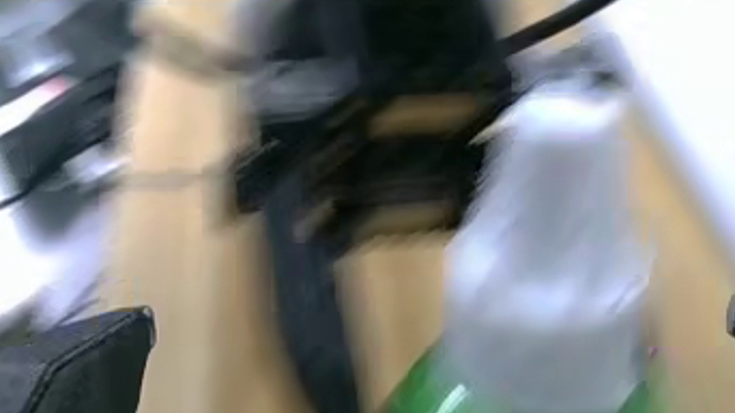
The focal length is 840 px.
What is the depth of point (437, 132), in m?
0.183
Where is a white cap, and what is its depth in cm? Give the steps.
Pixel: (549, 269)
Edges: (449, 253), (648, 264)
Apparent size = sqrt((648 - 449)**2 + (264 - 253)**2) = 199 px
True size ~ 2.6 cm
Distance from the camera = focal length * true size / apparent size = 840 * 2.6 / 199 = 11.0 cm
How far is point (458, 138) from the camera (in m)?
0.186
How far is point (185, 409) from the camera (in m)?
0.340
